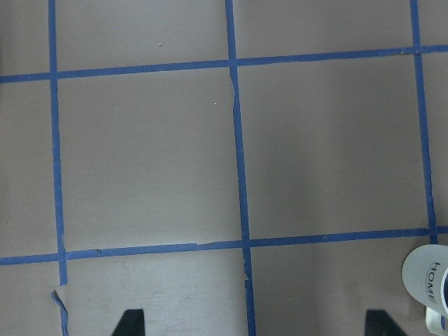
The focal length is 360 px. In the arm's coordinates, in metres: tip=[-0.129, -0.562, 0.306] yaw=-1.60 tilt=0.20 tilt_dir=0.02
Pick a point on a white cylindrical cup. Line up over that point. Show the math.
White cylindrical cup: pixel (435, 270)
Where the gripper would land: (238, 254)
Gap right in the picture ≈ 0.207 m
Gap up in the picture ≈ -0.014 m
Picture right, in the arm's axes = (cos(yaw), sin(yaw)) = (cos(-1.60), sin(-1.60)) = (-0.029, -1.000)
Picture up, in the arm's axes = (-sin(yaw), cos(yaw)) = (1.000, -0.029)
Move = gap right × picture right + gap up × picture up = 0.207 × (-0.029, -1.000) + (-0.014) × (1.000, -0.029) = (-0.020, -0.207) m
Goal = tip + move = (-0.129, -0.562) + (-0.020, -0.207) = (-0.149, -0.769) m
Distance to move = √((-0.020)² + (-0.207)²) = 0.208 m
Lined up to begin with (within 0.02 m)? 0.208 ≥ 0.02, so no
